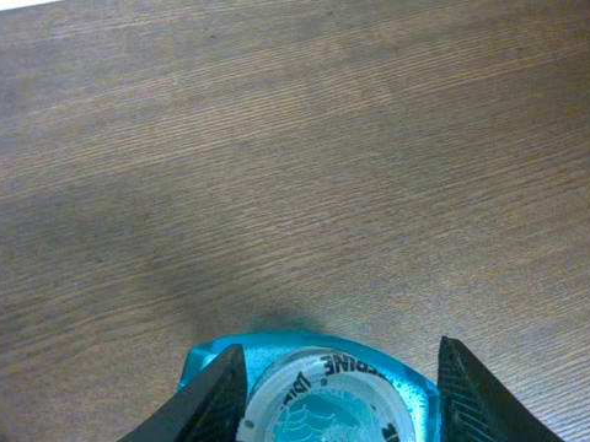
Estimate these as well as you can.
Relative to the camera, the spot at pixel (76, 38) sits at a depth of twelve inches.
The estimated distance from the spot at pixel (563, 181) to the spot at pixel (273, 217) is eight inches.
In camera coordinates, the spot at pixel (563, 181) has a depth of eleven inches.
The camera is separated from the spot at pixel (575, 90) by twelve inches.
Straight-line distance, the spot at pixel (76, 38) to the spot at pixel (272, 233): eight inches.
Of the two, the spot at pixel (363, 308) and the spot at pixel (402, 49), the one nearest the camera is the spot at pixel (363, 308).
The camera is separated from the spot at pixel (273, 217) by ten inches.
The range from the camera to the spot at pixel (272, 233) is ten inches.
